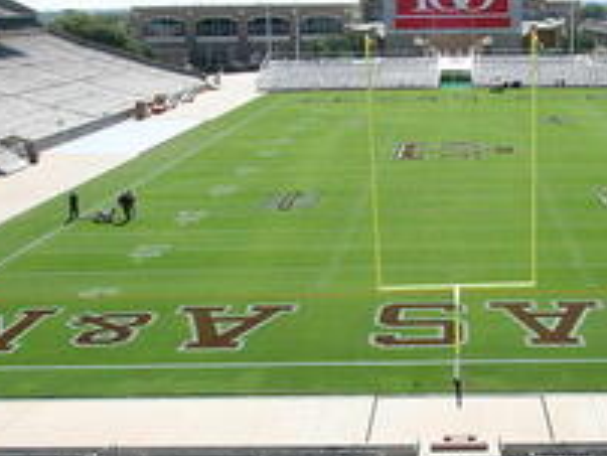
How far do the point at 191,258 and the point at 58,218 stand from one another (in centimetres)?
660

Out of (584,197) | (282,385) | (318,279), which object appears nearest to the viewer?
(282,385)

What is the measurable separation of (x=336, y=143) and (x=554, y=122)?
11971mm

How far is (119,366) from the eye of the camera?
61.0ft

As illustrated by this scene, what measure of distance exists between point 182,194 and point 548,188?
1170 cm

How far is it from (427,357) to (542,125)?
107ft

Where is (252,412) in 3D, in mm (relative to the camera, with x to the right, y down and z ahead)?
(-712, 2823, 16223)

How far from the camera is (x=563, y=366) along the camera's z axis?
1722 cm

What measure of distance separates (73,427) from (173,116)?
41.2 meters

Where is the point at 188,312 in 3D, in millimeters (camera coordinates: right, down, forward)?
(-2196, 1699, 21472)

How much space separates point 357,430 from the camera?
1514cm

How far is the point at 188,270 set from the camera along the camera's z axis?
24826 millimetres

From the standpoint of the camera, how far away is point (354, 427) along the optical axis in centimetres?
1526

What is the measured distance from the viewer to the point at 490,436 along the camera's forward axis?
1440cm

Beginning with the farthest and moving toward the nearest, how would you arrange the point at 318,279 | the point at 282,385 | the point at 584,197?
the point at 584,197
the point at 318,279
the point at 282,385

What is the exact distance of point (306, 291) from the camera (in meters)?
22.6

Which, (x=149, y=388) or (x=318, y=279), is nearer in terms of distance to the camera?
(x=149, y=388)

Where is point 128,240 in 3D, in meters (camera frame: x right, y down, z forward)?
(-4.39, 0.31, 27.97)

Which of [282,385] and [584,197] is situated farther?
[584,197]

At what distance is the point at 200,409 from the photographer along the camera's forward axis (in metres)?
16.5

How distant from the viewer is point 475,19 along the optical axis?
2376 cm

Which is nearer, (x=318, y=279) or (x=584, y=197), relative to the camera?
(x=318, y=279)

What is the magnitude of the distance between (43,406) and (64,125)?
3326cm
